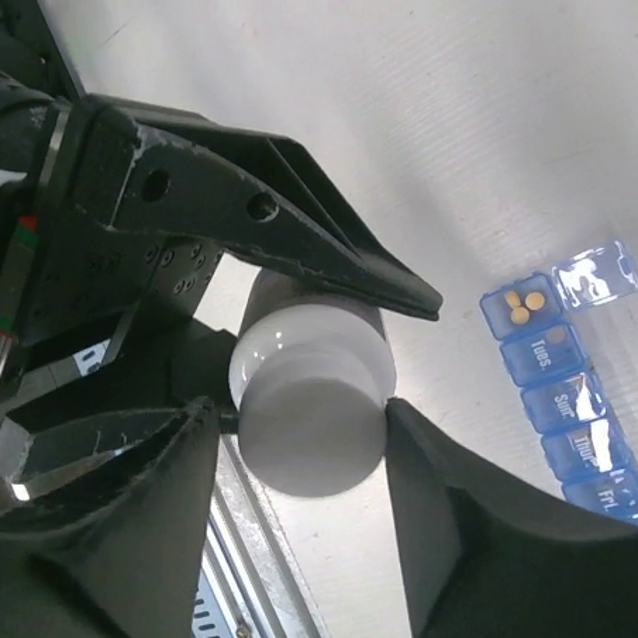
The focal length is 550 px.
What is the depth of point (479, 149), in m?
0.318
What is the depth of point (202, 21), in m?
0.383
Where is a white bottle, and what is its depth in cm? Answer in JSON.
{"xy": [311, 369], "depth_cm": 13.6}
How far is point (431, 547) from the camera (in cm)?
9.0
